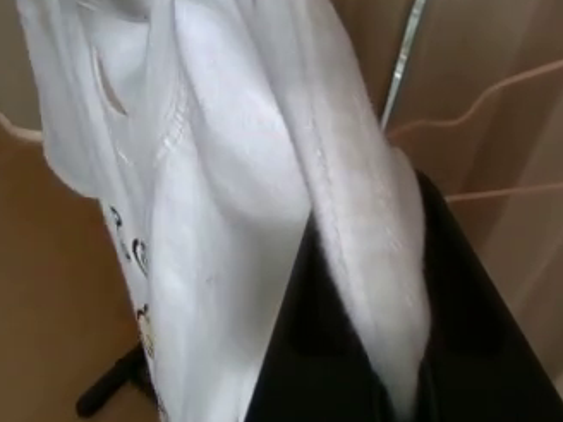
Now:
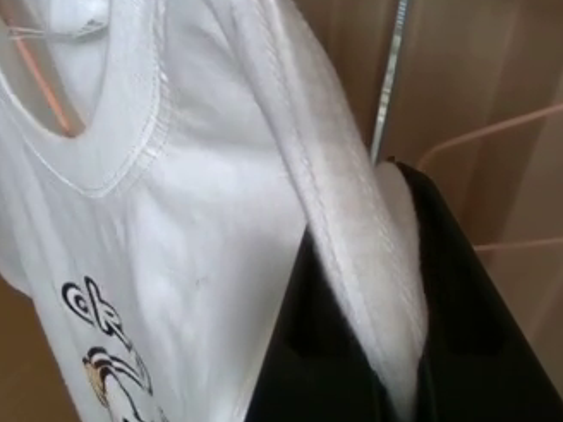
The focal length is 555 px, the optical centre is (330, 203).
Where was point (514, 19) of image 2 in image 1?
out of view
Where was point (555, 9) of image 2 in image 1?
out of view
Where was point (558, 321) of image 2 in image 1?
out of view
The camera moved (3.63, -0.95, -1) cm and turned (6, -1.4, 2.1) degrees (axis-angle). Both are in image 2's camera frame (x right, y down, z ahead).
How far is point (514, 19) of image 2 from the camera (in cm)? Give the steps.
In image 1: out of view, so can't triangulate
Depth ≈ 53.4 cm
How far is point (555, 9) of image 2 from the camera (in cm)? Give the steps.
In image 1: out of view, so can't triangulate
Depth ≈ 50.6 cm
